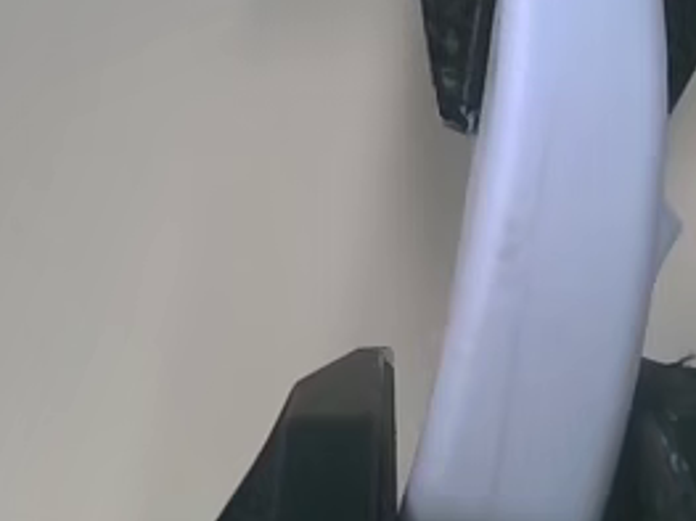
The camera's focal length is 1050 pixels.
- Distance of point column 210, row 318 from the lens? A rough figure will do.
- Point column 210, row 318 appears at a camera distance of 17 cm.
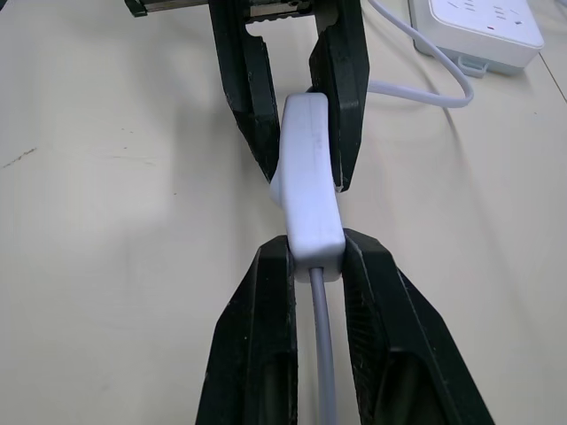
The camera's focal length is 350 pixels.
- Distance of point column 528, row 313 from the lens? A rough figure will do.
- Point column 528, row 313 appears at a camera distance of 18 cm.
